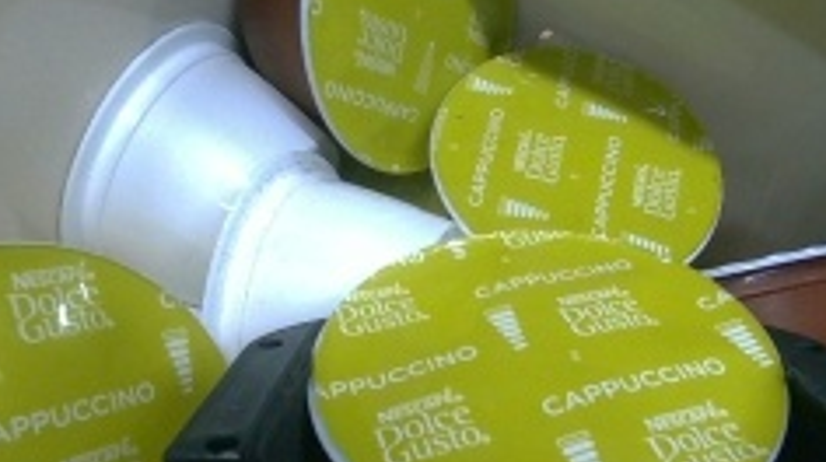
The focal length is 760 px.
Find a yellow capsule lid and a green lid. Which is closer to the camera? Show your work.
Yellow capsule lid: at (551, 376), depth ≈ 7.5 cm
Green lid: at (572, 148), depth ≈ 13.7 cm
Comparison: 7.5 < 13.7
Closer to the camera: yellow capsule lid
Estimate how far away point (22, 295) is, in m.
0.084
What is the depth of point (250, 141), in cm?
12.0
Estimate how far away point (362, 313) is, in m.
0.087
